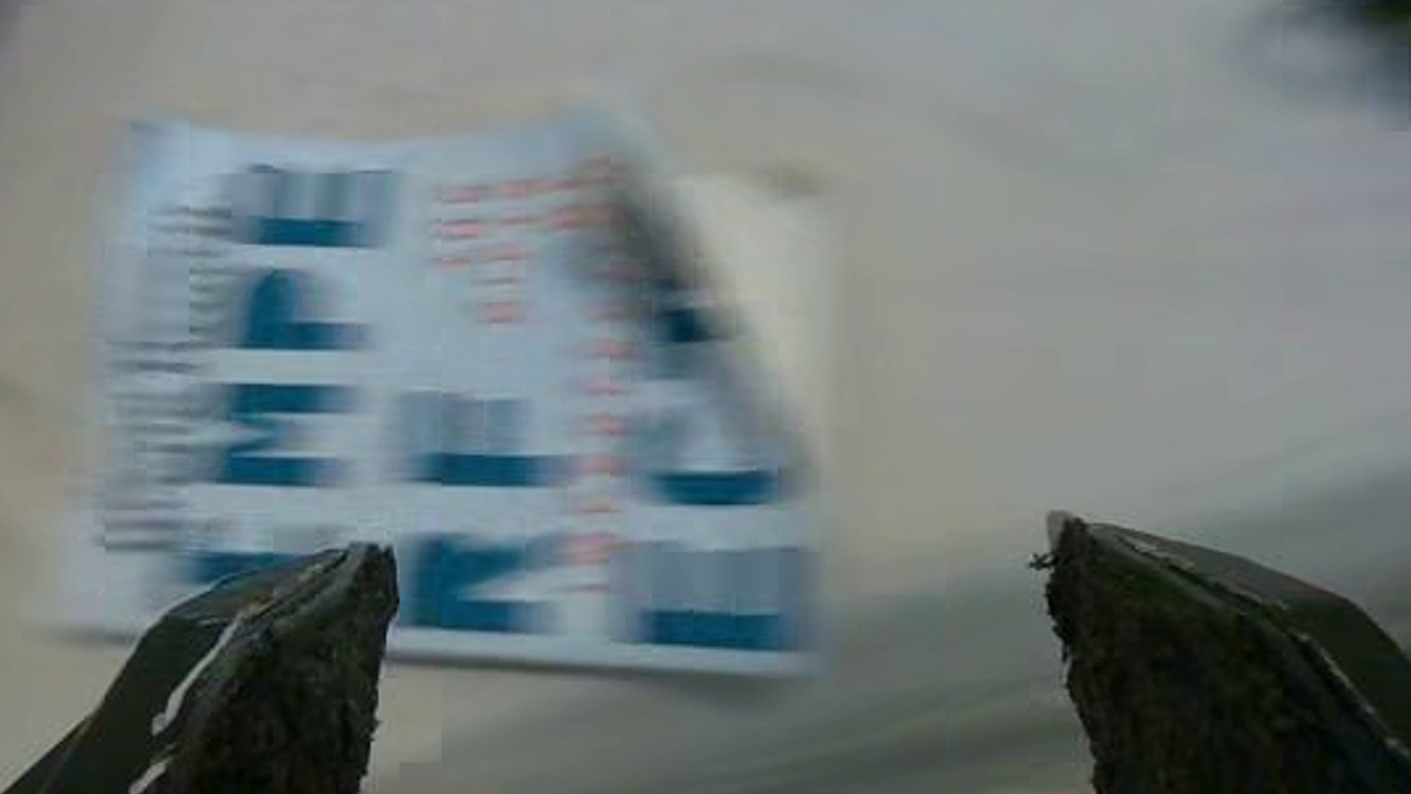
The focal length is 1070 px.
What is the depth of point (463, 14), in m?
0.371
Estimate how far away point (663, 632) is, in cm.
24.8
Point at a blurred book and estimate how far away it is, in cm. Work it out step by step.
Location: (450, 403)
Edges: (437, 659), (466, 134)
Size in pixels = sqrt((466 - 437)^2 + (659 - 134)^2) = 526 px
Real size ≈ 13.9 cm
Depth = focal length * real size / size in pixels = 1070 * 13.9 / 526 = 28.3 cm
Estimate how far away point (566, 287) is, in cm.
27.0
